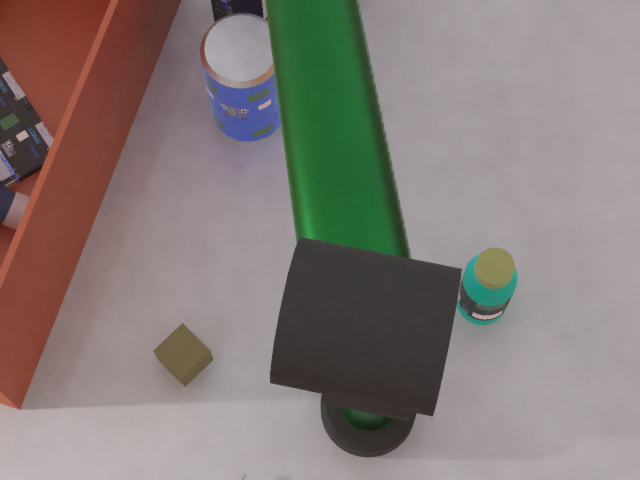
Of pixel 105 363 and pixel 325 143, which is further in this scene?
pixel 105 363

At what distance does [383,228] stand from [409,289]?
4.1cm

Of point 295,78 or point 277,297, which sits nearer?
point 295,78

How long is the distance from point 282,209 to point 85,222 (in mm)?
167

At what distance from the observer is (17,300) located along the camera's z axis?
41.67 inches

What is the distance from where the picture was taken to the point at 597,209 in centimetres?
120.5

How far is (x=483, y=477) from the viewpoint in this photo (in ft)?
3.727

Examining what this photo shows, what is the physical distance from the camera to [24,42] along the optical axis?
4.113 ft

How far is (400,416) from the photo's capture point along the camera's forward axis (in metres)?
1.000

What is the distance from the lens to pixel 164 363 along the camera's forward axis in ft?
3.747

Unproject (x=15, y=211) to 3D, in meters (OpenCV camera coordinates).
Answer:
(-0.253, -0.024, 1.168)

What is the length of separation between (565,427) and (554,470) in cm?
3.7

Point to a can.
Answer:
[241, 77]

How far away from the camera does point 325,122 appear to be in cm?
59.9

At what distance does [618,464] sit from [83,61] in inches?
22.64

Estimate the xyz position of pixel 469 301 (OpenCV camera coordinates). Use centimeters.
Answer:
(12.0, 4.9, 112.9)

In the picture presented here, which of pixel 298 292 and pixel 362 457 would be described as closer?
pixel 298 292

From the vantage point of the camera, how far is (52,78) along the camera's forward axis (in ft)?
4.077
